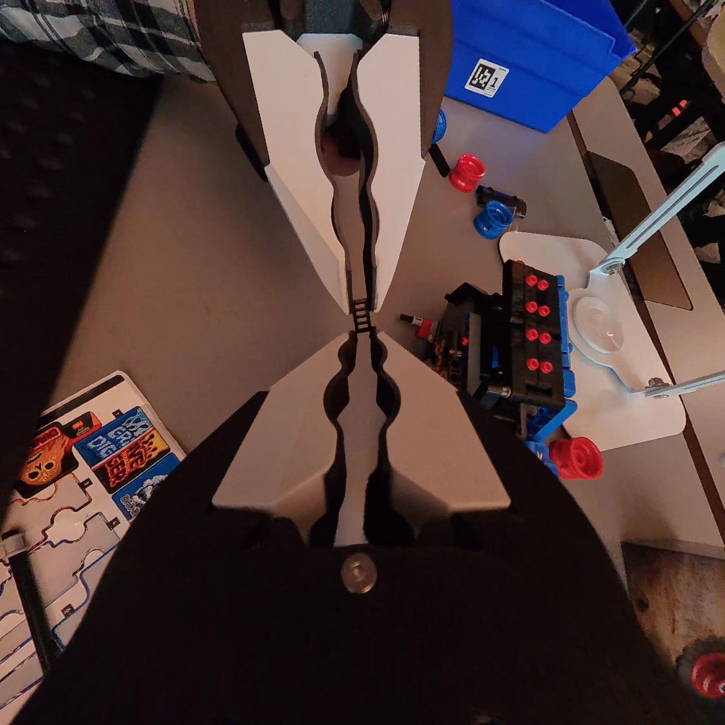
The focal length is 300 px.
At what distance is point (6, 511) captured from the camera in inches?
5.43

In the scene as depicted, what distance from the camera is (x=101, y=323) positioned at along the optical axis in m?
0.176

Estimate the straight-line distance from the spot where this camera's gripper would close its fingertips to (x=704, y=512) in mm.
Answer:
359

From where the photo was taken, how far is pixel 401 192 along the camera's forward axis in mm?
125

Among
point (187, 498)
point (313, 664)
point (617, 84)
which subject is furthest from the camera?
point (617, 84)

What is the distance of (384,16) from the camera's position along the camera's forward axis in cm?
11.4

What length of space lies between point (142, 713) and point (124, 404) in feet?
0.546

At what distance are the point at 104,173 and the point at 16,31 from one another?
0.323 ft

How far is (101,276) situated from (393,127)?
0.614 ft

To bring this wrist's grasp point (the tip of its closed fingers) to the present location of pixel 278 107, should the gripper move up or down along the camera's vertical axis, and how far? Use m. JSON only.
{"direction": "up", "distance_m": 0.078}

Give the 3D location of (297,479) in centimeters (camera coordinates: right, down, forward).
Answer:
(-1.4, 2.6, 6.8)

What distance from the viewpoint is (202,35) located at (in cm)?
10.2

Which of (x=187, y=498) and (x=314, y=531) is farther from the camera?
(x=314, y=531)

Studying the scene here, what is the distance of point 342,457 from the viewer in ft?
0.249

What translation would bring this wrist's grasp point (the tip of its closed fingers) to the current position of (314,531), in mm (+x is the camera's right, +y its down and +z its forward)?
(-28, 111, 21)

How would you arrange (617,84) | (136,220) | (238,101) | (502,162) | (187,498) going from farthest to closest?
(617,84) → (502,162) → (136,220) → (238,101) → (187,498)

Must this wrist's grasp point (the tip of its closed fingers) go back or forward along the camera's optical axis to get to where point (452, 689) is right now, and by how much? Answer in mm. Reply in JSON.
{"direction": "back", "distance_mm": 114}

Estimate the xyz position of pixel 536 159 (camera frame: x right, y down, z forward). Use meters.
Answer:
(0.227, -0.264, 0.395)

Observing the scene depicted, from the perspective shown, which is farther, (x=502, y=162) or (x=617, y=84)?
(x=617, y=84)

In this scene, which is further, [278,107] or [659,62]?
[659,62]

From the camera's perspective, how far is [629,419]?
27.9cm

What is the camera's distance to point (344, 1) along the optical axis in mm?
109

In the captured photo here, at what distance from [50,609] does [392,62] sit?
264mm

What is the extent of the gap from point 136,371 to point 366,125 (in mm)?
172

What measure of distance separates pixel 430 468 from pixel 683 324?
0.481 m

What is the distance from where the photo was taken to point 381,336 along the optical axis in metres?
0.123

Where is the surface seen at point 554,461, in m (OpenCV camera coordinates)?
(0.149, 0.077, 0.236)
